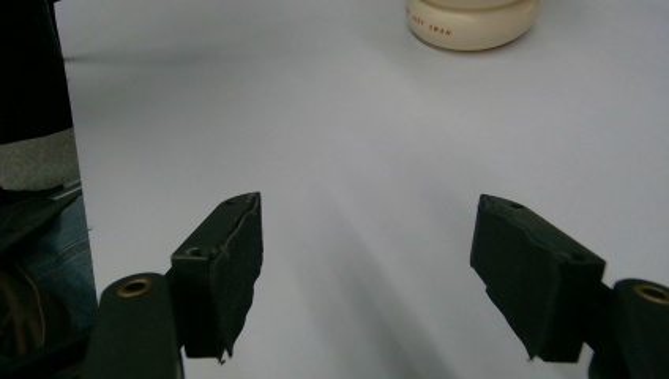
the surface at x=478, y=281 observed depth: 16.3 centimeters.
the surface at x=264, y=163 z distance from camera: 23.2 centimeters.
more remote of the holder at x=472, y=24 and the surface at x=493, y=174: The holder at x=472, y=24.
